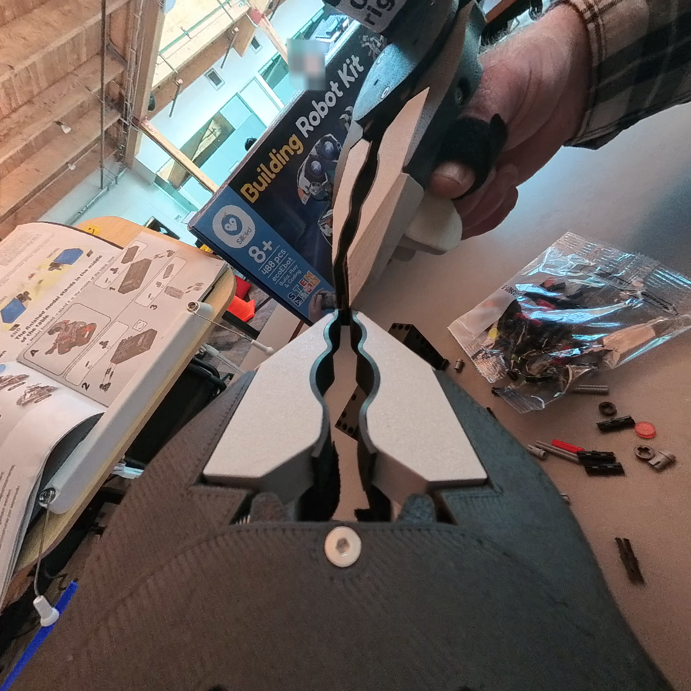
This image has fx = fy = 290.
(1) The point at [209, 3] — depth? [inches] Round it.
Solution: 192 in.
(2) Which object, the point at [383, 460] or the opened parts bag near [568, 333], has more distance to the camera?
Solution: The opened parts bag near [568, 333].
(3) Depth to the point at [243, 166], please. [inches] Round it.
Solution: 12 in.
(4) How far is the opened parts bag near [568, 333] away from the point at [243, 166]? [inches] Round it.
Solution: 13 in.
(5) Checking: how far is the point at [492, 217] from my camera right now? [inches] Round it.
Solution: 8 in.
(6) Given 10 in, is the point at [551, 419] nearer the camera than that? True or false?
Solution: True.
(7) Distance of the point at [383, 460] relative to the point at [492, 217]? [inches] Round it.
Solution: 8 in.
